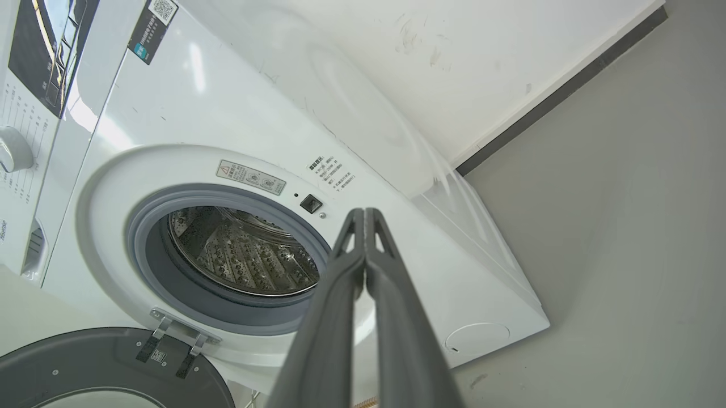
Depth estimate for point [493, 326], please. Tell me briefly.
The camera is 48.6cm from point [493, 326].
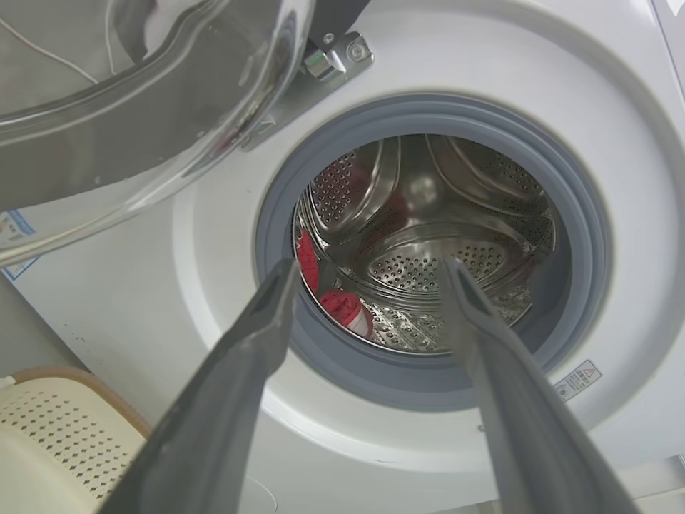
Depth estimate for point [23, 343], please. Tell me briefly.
The camera is 47.7cm from point [23, 343].
